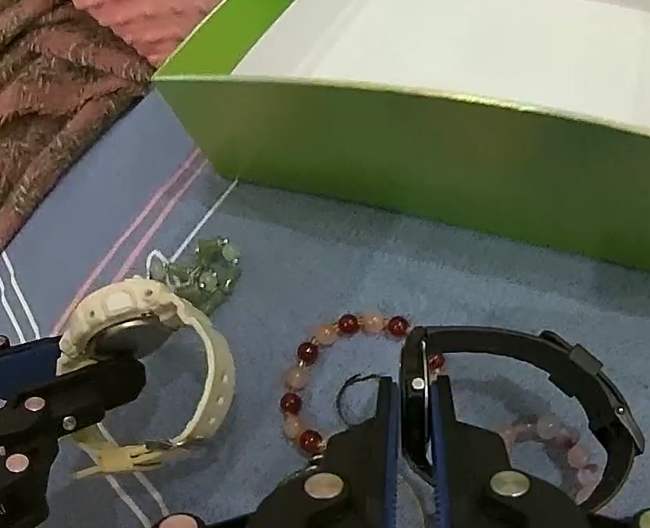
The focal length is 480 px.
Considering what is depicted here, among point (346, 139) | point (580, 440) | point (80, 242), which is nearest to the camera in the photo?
point (580, 440)

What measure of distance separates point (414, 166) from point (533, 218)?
0.154 feet

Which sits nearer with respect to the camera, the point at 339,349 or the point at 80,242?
the point at 339,349

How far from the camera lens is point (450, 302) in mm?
176

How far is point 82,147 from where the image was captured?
0.313m

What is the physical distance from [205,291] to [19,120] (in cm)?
23.2

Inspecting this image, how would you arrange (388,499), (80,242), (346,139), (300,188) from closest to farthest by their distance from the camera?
(388,499) → (346,139) → (300,188) → (80,242)

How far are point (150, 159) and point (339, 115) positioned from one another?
0.168 meters

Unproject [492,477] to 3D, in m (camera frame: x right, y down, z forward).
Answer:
(0.027, 0.037, 0.072)

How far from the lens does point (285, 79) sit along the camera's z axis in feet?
0.513

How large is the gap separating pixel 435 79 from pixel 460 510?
0.222m

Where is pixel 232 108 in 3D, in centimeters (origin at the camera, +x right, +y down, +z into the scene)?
(-3.9, -6.2, 18.5)

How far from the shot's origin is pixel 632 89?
0.642ft

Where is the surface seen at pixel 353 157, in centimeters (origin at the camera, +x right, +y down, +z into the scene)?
(1.0, -4.0, 18.0)

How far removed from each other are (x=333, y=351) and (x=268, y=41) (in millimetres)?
173

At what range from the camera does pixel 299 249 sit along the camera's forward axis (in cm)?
21.0

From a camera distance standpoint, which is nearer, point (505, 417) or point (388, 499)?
point (388, 499)

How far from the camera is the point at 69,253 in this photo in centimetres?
26.9

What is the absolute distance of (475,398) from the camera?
0.156m

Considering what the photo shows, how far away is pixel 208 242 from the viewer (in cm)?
22.0

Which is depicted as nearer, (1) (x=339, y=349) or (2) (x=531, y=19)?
(1) (x=339, y=349)

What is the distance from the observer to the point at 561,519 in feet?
0.193

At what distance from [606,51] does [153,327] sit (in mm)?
258
